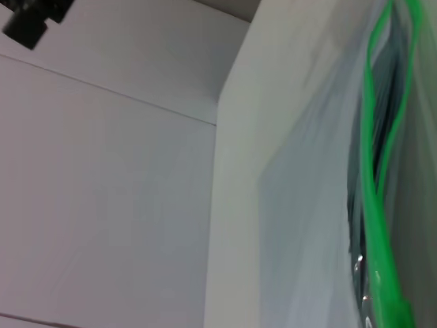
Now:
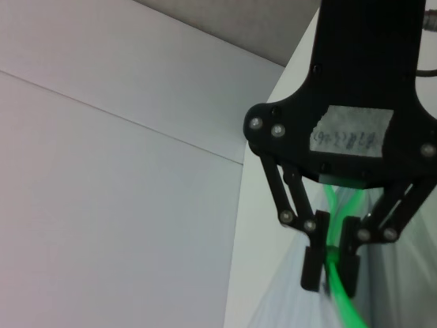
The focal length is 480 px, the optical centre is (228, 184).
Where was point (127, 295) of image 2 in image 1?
[107, 262]
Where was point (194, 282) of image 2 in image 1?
[173, 245]
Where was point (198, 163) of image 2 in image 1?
[170, 126]
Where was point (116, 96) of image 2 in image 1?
[79, 61]
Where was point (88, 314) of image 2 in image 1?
[69, 284]
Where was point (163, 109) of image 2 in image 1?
[130, 72]
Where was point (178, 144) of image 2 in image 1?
[147, 108]
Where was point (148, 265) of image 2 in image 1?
[127, 231]
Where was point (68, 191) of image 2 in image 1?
[37, 163]
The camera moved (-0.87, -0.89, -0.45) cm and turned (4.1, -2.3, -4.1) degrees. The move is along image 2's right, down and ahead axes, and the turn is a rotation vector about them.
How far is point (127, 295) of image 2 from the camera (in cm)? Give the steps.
Same point in image 1: (107, 262)
Lens distortion: small
Corrected for the turn = (107, 262) rotated by (-4.1, 2.3, 4.1) degrees = (119, 289)
Parallax in x = 119 - 127 = -8 px, too small to triangulate
Estimated depth ≈ 60.2 cm
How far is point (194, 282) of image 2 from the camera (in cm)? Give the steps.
Same point in image 1: (173, 245)
Lens distortion: small
Corrected for the turn = (173, 245) rotated by (-4.1, 2.3, 4.1) degrees = (186, 276)
Parallax in x = 186 - 194 = -8 px, too small to triangulate
Estimated depth ≈ 64.8 cm
